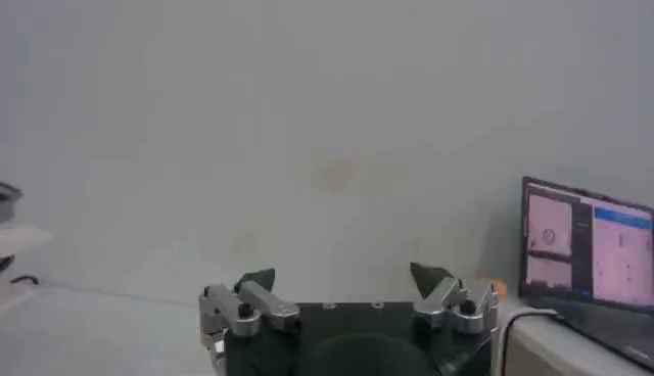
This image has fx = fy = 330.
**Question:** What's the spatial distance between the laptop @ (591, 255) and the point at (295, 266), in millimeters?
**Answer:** Around 634 millimeters, point to point.

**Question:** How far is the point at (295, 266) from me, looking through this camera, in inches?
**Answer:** It's 27.4 inches away.

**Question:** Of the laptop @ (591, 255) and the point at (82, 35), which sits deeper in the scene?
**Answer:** Looks like the laptop @ (591, 255).

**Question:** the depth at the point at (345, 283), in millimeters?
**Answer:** Looks like 715 millimeters.

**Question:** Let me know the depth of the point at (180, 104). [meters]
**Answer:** Depth: 0.638 meters.

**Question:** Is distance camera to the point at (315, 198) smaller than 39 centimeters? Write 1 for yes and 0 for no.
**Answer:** 0

